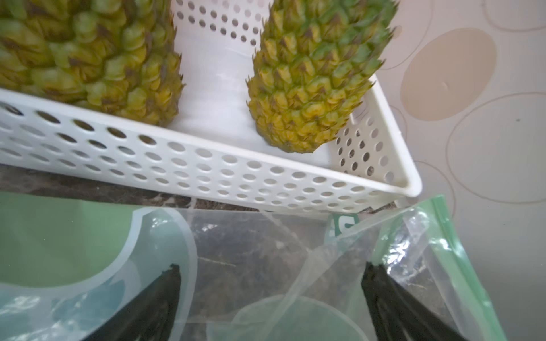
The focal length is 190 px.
What is the separation between the fingertips and the white basket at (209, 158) (centimeters)? Just the number. -> 7.0
For alignment with the pineapple at (325, 39), how should the TCP move across and up or down in its own frame (centimeters)? Just the number. Use signs: + is right and up. -> (+3.3, +10.3)
Quick check: fingertips to the pineapple at (325, 39), along the approach axis, how far (centimeters)? Just the number. -> 8.3
